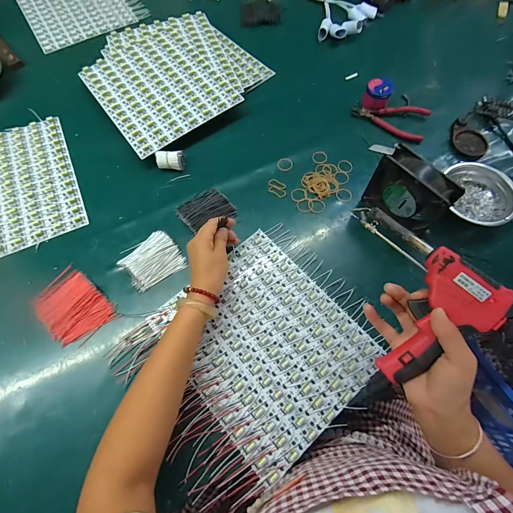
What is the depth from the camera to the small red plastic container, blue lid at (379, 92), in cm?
62.2
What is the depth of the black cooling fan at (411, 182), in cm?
48.7
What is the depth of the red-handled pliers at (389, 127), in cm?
61.2
